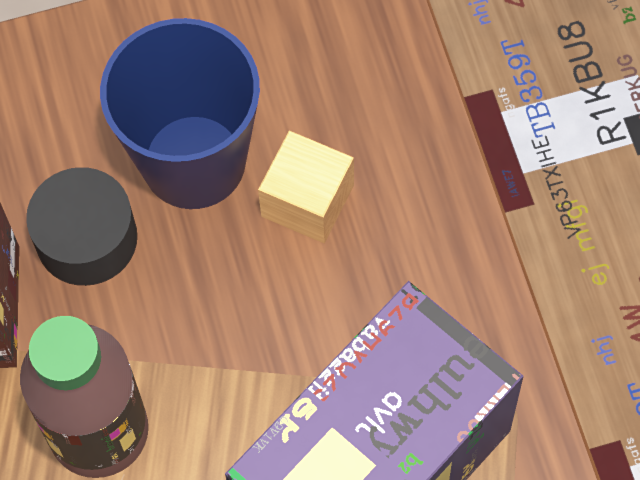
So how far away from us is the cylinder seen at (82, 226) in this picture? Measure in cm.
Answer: Maybe 96.6 cm.
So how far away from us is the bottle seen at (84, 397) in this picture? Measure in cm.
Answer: Maybe 85.9 cm.
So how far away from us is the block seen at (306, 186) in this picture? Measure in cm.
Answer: Maybe 96.6 cm.
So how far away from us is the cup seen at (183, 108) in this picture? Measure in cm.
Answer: Maybe 101.0 cm.
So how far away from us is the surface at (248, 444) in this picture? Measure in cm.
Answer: Maybe 95.2 cm.
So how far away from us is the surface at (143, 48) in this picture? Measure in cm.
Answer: Maybe 95.5 cm.
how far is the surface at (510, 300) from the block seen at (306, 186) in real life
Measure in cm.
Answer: They're about 11.8 cm apart.
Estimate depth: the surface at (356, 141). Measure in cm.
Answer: I'd say 101.4 cm.
